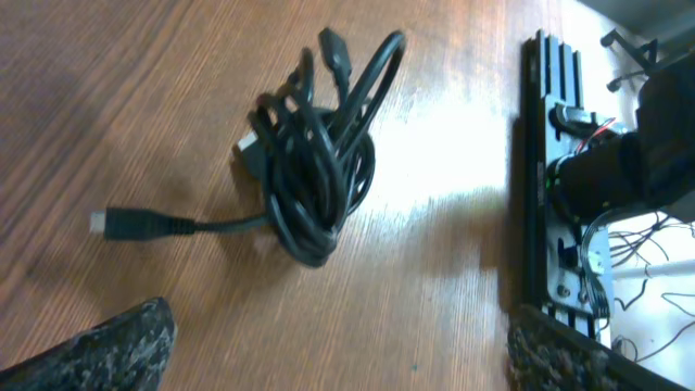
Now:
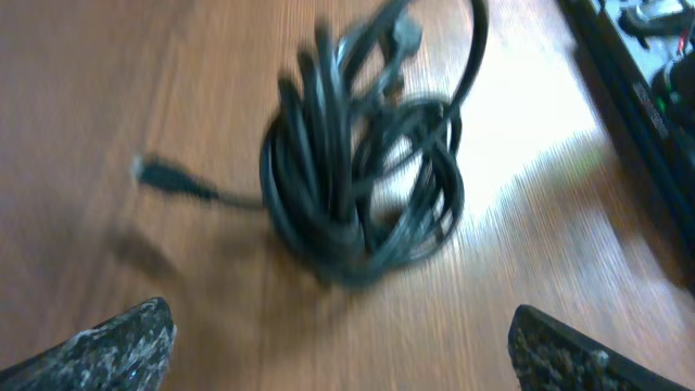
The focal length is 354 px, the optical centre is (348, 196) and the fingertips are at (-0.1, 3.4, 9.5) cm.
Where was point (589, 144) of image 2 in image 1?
[492, 194]
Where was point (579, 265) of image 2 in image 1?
[446, 274]
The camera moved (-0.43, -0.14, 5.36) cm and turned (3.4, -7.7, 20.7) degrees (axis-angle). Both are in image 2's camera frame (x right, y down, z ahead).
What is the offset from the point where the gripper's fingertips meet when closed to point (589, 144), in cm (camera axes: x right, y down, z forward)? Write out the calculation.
Match in image 1: (492, 194)
Lens distortion: small
With the camera's turn undone = (492, 194) rotated by (-3.4, 7.7, -20.7) degrees = (542, 152)
Shift in x = 542 − 589 = -47 px
Pixels from centre = 542 − 348 = 194 px
Depth = (focal length × move right − pixels from centre × move ahead) / shift = (354 × (-0.43) − 194 × 5.36) / (-47) = (-152.22 − 1039.84) / (-47) = -1192.06 / (-47) = 25.4 cm
Right of the camera ≈ 17.6 cm
Down from the camera ≈ -3.7 cm
Offset = (right, down, depth) − fingertips = (17.6, -3.7, 25.4) − (-0.1, 3.4, 9.5) = (17.7, -7.1, 15.9) cm
Would the fingertips close on that exact spot? no
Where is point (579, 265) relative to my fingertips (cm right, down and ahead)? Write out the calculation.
Match in image 1: (446, 274)
Lens distortion: small
With the camera's turn undone = (446, 274) rotated by (-3.4, 7.7, -20.7) degrees = (527, 249)
Shift in x = 527 − 579 = -52 px
Pixels from centre = 527 − 348 = 179 px
Depth = (focal length × move right − pixels from centre × move ahead) / shift = (354 × (-0.43) − 179 × 5.36) / (-52) = (-152.22 − 959.44) / (-52) = -1111.66 / (-52) = 21.4 cm
Right of the camera ≈ 14.2 cm
Down from the camera ≈ 4.2 cm
Offset = (right, down, depth) − fingertips = (14.2, 4.2, 21.4) − (-0.1, 3.4, 9.5) = (14.3, 0.8, 11.9) cm
Would the fingertips close on that exact spot? no
